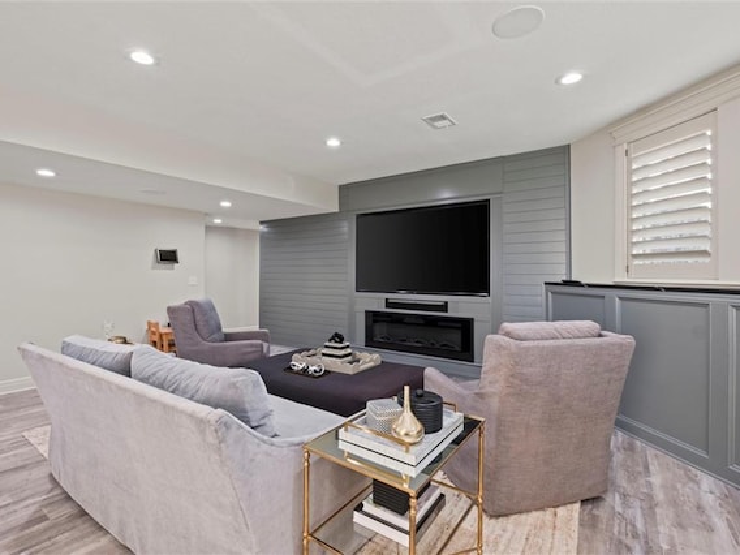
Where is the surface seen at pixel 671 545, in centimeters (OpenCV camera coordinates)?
(139, 124, 176)

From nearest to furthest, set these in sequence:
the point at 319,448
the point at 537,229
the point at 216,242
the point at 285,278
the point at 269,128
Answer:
the point at 319,448, the point at 269,128, the point at 537,229, the point at 285,278, the point at 216,242

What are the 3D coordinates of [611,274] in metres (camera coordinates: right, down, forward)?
(2.19, -0.03, 3.45)

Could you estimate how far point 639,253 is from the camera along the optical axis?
10.3 ft

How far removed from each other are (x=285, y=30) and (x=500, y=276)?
3.30m

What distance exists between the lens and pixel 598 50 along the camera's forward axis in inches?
88.5

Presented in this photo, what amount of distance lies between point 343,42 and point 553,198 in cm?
285

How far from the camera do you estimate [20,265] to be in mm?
3811

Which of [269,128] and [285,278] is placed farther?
[285,278]

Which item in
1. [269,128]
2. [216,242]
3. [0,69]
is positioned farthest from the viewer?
[216,242]

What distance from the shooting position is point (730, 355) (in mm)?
2315

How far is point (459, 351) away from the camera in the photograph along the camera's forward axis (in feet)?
15.0

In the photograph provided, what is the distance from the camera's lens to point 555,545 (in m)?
1.71

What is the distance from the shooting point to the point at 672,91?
281 cm

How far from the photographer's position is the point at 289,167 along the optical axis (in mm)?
4568

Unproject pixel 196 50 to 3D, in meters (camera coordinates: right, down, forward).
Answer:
(-1.03, -1.34, 2.12)

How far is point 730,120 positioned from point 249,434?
11.1 ft

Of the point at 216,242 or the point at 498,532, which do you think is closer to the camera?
the point at 498,532

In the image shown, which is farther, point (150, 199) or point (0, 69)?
point (150, 199)

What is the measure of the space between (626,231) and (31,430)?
5.19 metres

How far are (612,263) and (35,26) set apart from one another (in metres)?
4.44

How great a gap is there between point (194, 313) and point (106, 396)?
8.97ft

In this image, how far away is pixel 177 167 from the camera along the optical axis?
11.7ft
